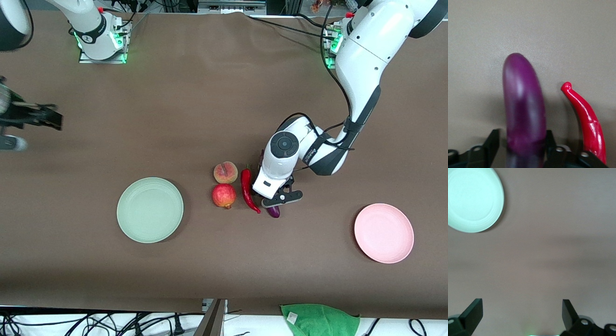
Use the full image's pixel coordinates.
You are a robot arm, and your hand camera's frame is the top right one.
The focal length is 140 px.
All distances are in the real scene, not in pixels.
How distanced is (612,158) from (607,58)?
0.121 meters

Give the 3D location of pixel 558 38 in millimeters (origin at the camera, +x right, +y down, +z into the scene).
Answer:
(31, -54, 160)

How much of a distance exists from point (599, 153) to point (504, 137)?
4.11 inches

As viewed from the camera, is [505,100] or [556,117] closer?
[505,100]

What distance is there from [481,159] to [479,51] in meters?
0.114

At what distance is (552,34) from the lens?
0.160m

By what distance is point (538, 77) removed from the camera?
160 millimetres

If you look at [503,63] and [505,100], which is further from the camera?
[503,63]

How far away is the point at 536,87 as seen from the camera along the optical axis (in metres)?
0.130

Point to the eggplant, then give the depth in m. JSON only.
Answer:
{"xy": [523, 112], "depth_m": 0.122}

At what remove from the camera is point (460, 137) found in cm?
15.7

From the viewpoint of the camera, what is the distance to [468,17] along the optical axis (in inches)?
6.20

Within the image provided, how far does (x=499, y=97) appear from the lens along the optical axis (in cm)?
15.8

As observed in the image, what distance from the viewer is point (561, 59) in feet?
0.526

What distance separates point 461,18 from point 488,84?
8.4cm

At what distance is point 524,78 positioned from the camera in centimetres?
12.5

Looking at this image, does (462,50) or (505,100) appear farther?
(462,50)

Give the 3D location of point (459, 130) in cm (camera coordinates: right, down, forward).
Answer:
(-8.6, 5.5, 15.7)
